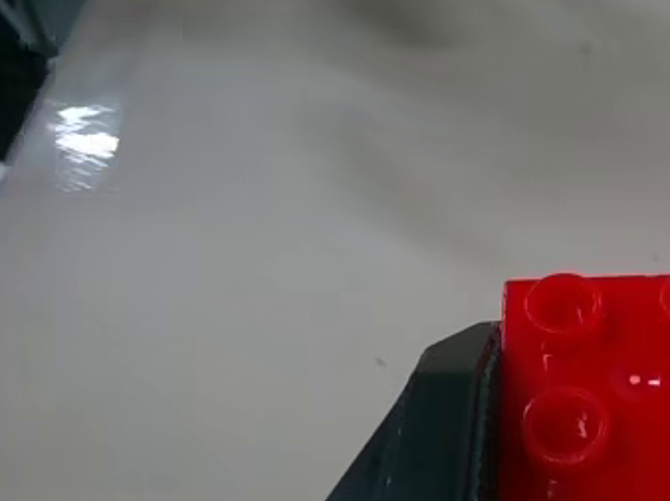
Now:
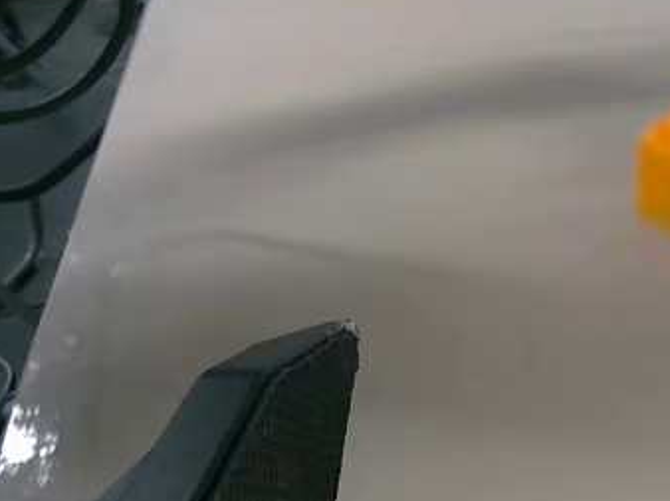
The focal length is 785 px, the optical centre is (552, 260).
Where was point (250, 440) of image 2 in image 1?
on the gripper
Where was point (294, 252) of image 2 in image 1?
out of view
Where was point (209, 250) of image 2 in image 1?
out of view
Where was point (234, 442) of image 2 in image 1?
on the gripper
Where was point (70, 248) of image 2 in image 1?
out of view
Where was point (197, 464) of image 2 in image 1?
on the gripper
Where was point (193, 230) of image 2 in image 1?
out of view
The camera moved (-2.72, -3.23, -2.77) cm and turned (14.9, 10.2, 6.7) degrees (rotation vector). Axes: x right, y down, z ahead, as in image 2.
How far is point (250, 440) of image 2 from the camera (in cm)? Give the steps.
In image 1: it moves with the camera, so can't triangulate
Depth ≈ 6.8 cm
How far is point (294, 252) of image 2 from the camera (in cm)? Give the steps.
In image 1: out of view, so can't triangulate
Depth ≈ 31.6 cm
